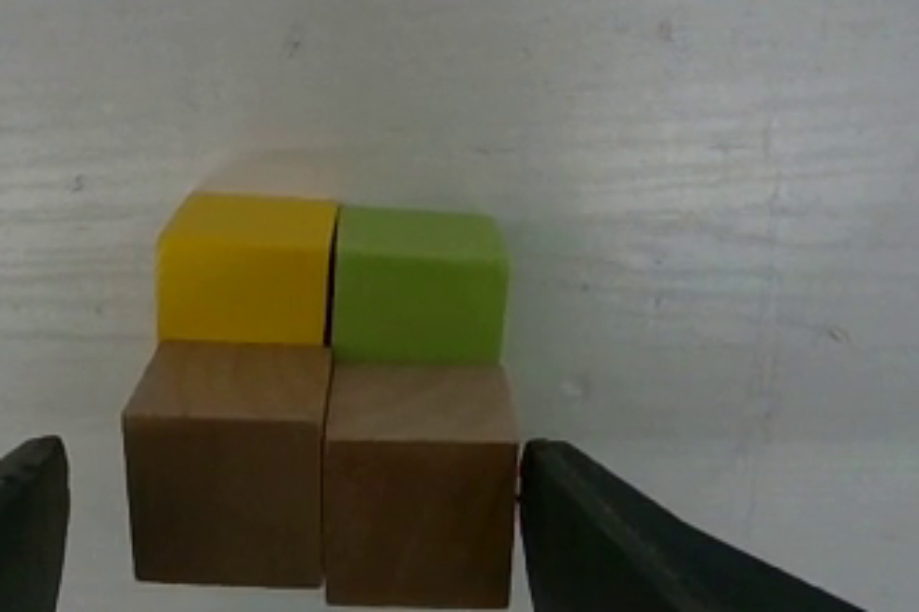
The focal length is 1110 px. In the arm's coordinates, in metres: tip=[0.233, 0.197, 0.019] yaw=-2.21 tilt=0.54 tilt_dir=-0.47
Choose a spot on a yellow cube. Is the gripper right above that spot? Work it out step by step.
Yellow cube: at (248, 268)
Spot straight below the gripper: (301, 447)
Error right in the image ≈ -0.008 m
Error up in the image ≈ 0.021 m
Image right, in the arm's axes = (cos(yaw), sin(yaw)) = (cos(-2.21), sin(-2.21)) = (-0.597, -0.803)
Image up, in the arm's axes = (-sin(yaw), cos(yaw)) = (0.803, -0.597)
Move = error right × image right + error up × image up = -0.008 × (-0.597, -0.803) + 0.021 × (0.803, -0.597) = (0.022, -0.006) m
Target = tip + move = (0.233, 0.197) + (0.022, -0.006) = (0.255, 0.191) m
Distance to move = √(0.022² + (-0.006)²) = 0.023 m
Lined up (within 0.02 m)? 0.023 ≥ 0.02, so no
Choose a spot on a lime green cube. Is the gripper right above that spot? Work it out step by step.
Lime green cube: at (420, 284)
Spot straight below the gripper: (301, 447)
Error right in the image ≈ 0.015 m
Error up in the image ≈ 0.020 m
Image right, in the arm's axes = (cos(yaw), sin(yaw)) = (cos(-2.21), sin(-2.21)) = (-0.597, -0.803)
Image up, in the arm's axes = (-sin(yaw), cos(yaw)) = (0.803, -0.597)
Move = error right × image right + error up × image up = 0.015 × (-0.597, -0.803) + 0.020 × (0.803, -0.597) = (0.007, -0.024) m
Target = tip + move = (0.233, 0.197) + (0.007, -0.024) = (0.240, 0.173) m
Distance to move = √(0.007² + (-0.024)²) = 0.025 m
Lined up (within 0.02 m)? 0.025 ≥ 0.02, so no
